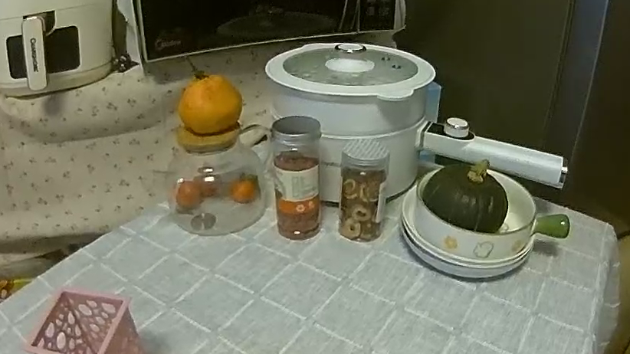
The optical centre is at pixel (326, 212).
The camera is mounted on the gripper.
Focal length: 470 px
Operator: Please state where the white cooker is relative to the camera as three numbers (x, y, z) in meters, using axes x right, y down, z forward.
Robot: 0.040, -0.176, 0.552
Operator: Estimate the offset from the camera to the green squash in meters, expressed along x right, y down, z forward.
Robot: 0.151, -0.043, 0.513
